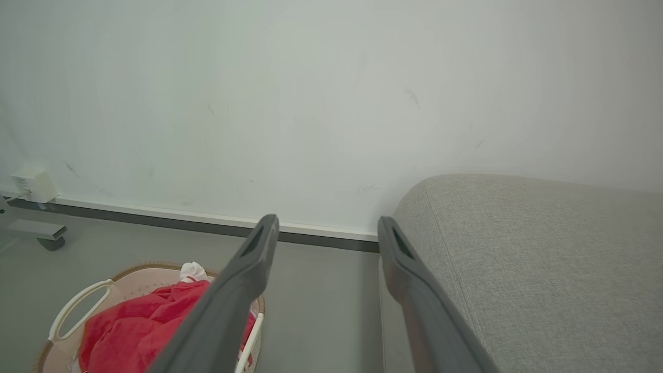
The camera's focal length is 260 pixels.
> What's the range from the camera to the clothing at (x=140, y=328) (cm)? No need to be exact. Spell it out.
Thirty-nine centimetres
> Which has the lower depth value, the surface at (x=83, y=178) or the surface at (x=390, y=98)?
The surface at (x=390, y=98)
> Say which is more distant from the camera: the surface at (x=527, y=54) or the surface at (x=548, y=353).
The surface at (x=527, y=54)
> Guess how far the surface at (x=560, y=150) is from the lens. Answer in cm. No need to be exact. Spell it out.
Fifty-one centimetres
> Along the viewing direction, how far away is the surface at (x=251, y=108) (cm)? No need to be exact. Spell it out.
Fifty-five centimetres
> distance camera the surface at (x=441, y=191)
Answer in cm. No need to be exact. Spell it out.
Thirty-nine centimetres
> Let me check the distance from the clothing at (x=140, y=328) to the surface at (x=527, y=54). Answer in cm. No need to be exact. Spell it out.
Eighty centimetres
